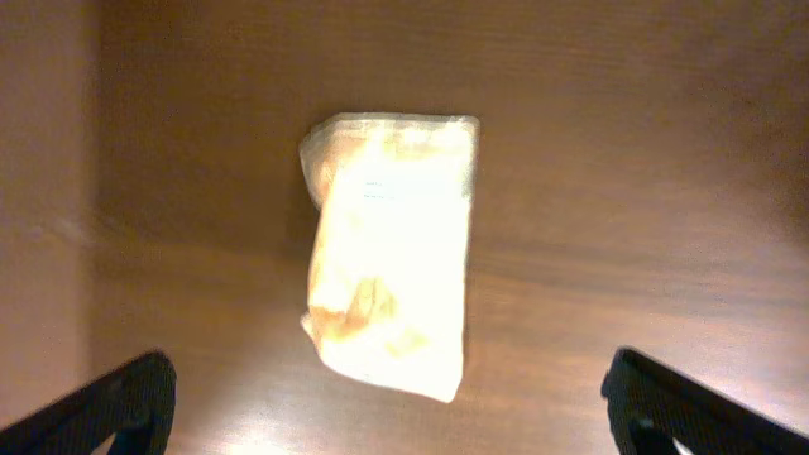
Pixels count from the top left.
Question: Right or left: which way to slide the gripper toward the beige pouch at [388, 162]?
Answer: Left.

Question: How far should the end effector advance along its axis to be level with the beige pouch? Give it in centimeters.
Answer: About 24.1cm.

